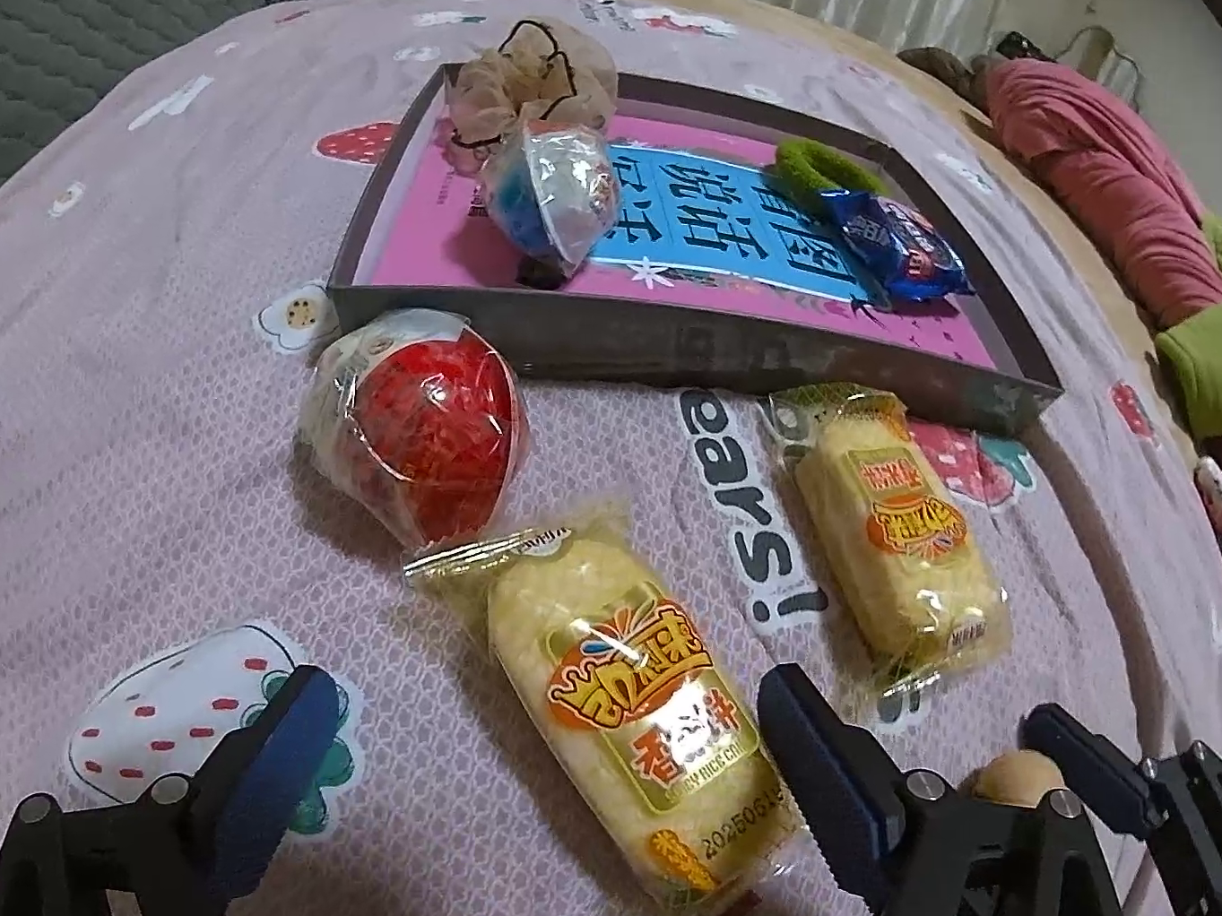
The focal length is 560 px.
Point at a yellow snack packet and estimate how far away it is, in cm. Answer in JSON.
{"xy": [634, 710], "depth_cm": 9.7}
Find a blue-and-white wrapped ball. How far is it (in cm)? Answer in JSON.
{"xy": [553, 199], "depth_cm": 15.9}
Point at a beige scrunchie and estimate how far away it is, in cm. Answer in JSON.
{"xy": [535, 82], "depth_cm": 21.9}
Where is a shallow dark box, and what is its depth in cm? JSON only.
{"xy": [652, 342], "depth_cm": 16.3}
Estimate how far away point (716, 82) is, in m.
0.317
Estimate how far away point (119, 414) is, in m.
0.142
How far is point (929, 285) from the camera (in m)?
0.204
